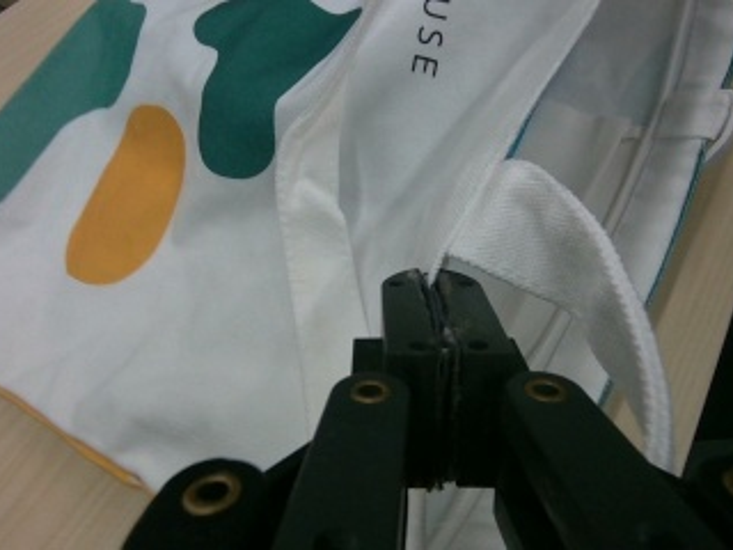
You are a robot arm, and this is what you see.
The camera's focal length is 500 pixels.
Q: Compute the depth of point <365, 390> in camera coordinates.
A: 7.4 centimetres, roughly.
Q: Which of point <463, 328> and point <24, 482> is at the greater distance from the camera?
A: Point <24, 482>.
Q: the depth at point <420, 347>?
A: Around 8.3 centimetres.
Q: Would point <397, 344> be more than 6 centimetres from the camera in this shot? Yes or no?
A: yes
